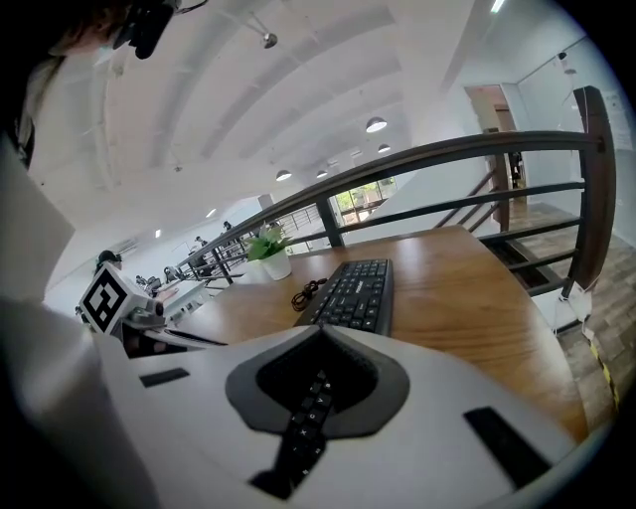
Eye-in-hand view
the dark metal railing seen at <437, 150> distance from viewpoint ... 380 mm
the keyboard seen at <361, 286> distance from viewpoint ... 296 mm
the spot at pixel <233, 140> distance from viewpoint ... 3172 mm
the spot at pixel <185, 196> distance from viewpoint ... 3248 mm
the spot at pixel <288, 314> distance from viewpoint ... 328 mm
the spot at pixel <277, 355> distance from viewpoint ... 68 mm
